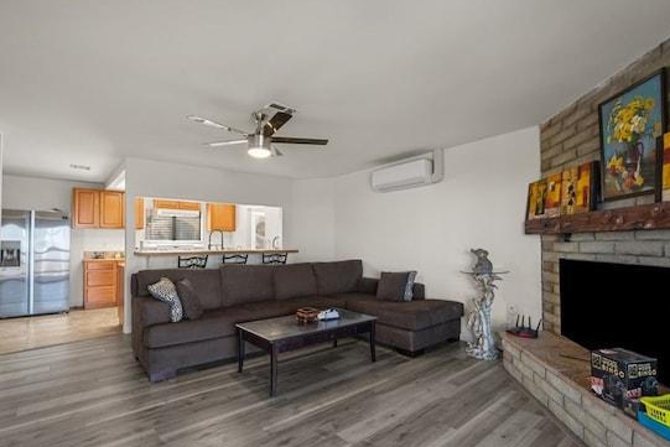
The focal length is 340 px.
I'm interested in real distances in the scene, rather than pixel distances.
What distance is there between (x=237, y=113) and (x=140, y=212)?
4.76m

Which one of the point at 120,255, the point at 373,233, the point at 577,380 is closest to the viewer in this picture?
the point at 577,380

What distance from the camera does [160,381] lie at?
3.12m

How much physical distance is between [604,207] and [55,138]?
5.69 meters

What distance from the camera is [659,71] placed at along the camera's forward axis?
2073 millimetres

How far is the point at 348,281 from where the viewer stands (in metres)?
5.45

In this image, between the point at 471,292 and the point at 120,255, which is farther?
the point at 120,255

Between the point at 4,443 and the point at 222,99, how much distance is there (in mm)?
2777

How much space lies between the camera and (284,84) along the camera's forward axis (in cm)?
275

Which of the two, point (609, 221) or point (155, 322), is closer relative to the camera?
point (609, 221)

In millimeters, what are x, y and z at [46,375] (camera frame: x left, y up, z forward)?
(2689, -1437, 3326)

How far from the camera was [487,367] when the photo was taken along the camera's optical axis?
3.30 meters

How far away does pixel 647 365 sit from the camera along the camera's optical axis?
172cm

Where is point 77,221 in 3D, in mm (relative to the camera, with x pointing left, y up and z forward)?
(4835, 24, 6814)

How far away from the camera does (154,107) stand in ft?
10.6

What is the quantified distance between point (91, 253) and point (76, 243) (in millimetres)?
303

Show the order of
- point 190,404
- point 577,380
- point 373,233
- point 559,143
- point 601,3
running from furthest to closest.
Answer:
point 373,233, point 559,143, point 190,404, point 577,380, point 601,3

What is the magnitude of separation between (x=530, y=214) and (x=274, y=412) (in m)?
3.07

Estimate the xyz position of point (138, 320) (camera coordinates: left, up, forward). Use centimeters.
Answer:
(193, -96, 348)

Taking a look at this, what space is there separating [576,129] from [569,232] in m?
0.92

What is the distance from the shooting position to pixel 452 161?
4.47 m

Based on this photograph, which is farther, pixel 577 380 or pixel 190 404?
pixel 190 404

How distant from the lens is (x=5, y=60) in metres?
2.52
